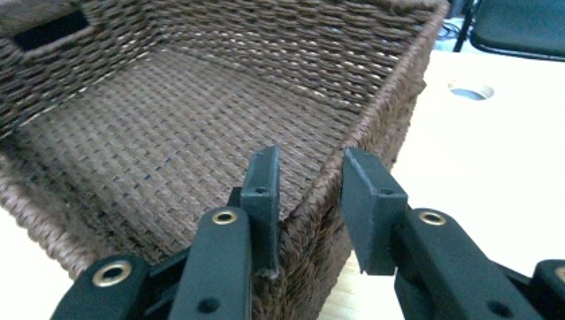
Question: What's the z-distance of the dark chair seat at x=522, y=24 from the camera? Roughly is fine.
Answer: 79cm

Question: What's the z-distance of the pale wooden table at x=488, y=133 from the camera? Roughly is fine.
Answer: 28cm

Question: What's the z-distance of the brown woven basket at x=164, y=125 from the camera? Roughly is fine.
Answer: 31cm

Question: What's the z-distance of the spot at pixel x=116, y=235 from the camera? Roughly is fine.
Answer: 22cm

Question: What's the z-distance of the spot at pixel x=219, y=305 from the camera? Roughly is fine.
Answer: 5cm

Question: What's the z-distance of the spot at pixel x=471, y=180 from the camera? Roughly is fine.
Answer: 24cm

